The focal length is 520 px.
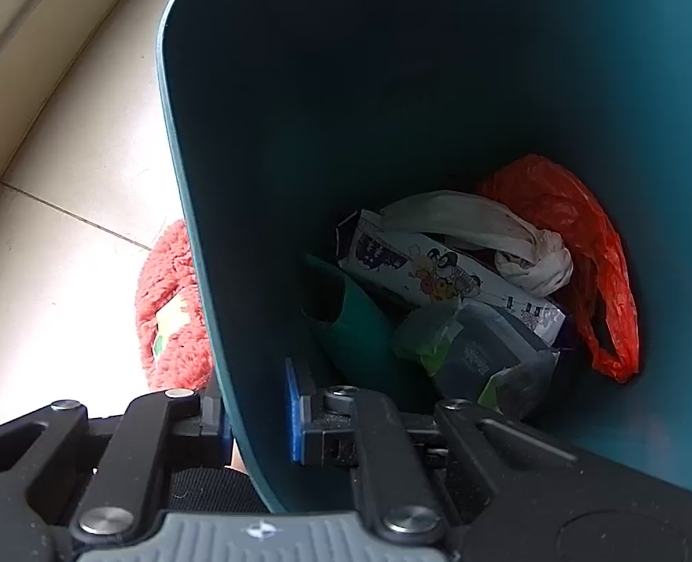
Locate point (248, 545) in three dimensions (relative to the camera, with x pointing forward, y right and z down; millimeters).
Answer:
(62, -12, 35)

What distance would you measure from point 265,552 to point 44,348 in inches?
17.48

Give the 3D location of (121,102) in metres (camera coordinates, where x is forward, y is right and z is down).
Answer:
(0.486, -0.233, -0.189)

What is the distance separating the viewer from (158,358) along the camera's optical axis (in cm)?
33.0

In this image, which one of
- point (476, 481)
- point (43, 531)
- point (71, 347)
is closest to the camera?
point (43, 531)

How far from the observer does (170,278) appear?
34.3 cm

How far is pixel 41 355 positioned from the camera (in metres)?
0.415

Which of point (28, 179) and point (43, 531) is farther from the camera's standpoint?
point (28, 179)

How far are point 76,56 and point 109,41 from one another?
44 millimetres

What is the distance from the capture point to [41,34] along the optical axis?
0.450m

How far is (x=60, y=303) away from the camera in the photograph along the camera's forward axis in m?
0.428

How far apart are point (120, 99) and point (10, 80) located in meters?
0.129

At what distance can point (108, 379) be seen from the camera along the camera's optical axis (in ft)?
1.333

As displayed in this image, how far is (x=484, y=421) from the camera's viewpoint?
3.78 inches

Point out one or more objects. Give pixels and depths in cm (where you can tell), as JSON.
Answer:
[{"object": "white wad", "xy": [494, 233]}, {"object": "orange plastic bag", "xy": [584, 238]}, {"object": "slipper", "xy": [167, 315], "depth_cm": 33.4}, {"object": "printed carton", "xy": [431, 267]}, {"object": "teal trash bin", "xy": [334, 73]}]

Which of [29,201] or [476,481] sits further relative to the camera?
[29,201]

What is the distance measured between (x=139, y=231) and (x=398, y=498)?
42.4cm

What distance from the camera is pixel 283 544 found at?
6.3cm
